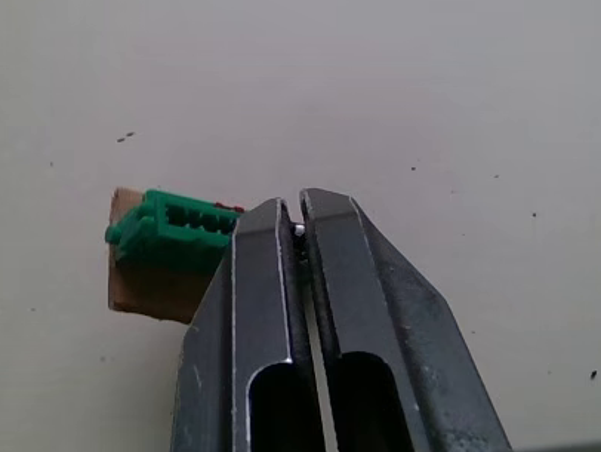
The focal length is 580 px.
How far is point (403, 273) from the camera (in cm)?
7.3
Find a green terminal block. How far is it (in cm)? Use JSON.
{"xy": [175, 233], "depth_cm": 8.5}
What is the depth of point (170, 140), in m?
0.144
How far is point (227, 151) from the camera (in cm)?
13.9
